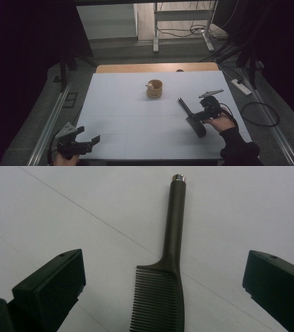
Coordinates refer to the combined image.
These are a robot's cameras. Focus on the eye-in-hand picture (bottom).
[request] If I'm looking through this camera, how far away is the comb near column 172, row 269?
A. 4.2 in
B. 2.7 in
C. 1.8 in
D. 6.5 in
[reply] D.
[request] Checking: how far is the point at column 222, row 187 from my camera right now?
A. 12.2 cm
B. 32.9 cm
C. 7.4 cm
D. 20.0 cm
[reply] D.
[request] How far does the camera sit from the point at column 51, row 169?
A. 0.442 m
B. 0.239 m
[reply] B.
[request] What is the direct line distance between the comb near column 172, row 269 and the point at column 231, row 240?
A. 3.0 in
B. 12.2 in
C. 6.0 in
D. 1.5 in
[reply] A.
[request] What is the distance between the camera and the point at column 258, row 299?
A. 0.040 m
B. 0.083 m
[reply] B.
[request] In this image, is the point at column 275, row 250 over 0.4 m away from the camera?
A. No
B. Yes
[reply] A.
